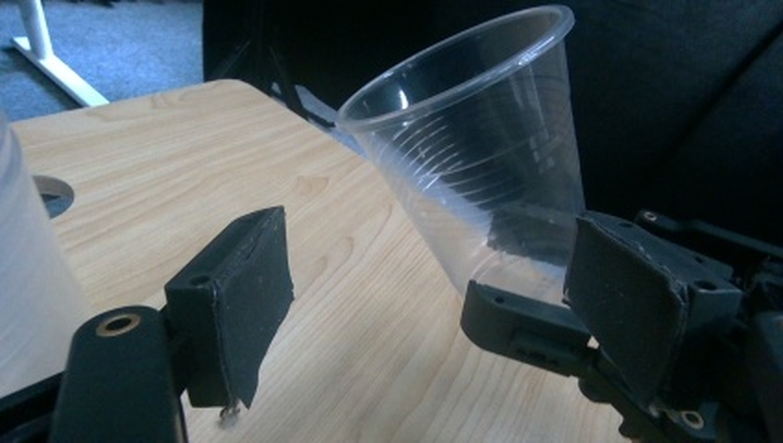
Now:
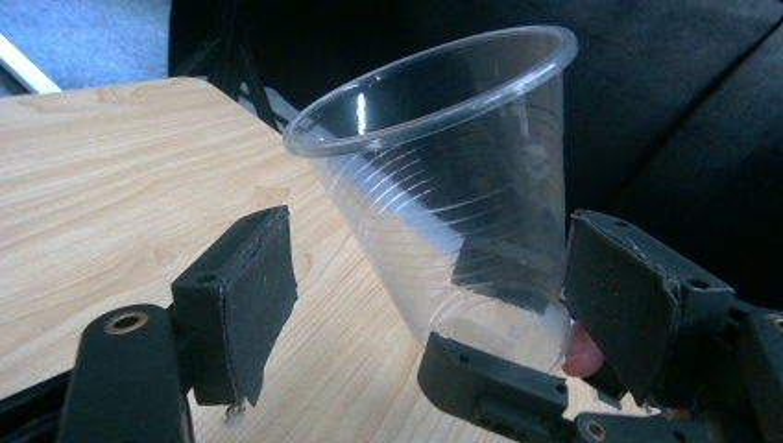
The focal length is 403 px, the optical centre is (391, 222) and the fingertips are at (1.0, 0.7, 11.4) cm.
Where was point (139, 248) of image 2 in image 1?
[199, 236]
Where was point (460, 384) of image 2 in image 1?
[498, 323]
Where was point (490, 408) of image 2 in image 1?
[524, 341]
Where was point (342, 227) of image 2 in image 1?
[381, 211]
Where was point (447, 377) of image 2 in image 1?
[486, 318]
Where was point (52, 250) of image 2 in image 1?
[127, 241]
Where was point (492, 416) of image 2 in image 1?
[526, 347]
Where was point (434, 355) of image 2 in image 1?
[473, 300]
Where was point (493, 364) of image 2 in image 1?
[526, 304]
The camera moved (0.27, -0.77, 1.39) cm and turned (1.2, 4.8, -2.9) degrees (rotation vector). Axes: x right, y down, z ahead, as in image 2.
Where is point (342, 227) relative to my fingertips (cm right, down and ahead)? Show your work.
Match in image 1: (381, 211)
Lens distortion: small
With the camera's turn undone = (381, 211) rotated by (-1.2, -4.8, 2.9) degrees = (347, 218)
Parallax in y = 218 − 227 = -9 px, too small to triangulate
Depth by eye ≈ 35.1 cm
Right of the camera = (x − centre x) × depth / focal length = (342 − 391) × 35.1 / 403 = -4.3 cm
Down from the camera = (y − centre y) × depth / focal length = (227 − 222) × 35.1 / 403 = 0.4 cm
Offset = (right, down, depth) − fingertips = (-4.3, 0.4, 35.1) − (1.0, 0.7, 11.4) = (-5.3, -0.3, 23.7) cm
If I closed now, would that point be between the fingertips? no
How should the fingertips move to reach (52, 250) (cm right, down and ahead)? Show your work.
Match in image 1: (127, 241)
Lens distortion: small
With the camera's turn undone = (127, 241) rotated by (-1.2, -4.8, 2.9) degrees = (75, 236)
Parallax in x = 75 − 52 = 23 px
Pixels from centre = 75 − 391 = -316 px
Depth = (focal length × move right − pixels from centre × move ahead) / parallax = (403 × 0.27 − (-316) × 1.39) / 23 = (108.81 − (-439.24)) / 23 = 548.05 / 23 = 23.8 cm
Right of the camera ≈ -20.3 cm
Down from the camera ≈ 1.7 cm
Offset = (right, down, depth) − fingertips = (-20.3, 1.7, 23.8) − (1.0, 0.7, 11.4) = (-21.3, 1.0, 12.4) cm
If I closed now, would that point be between the fingertips? no
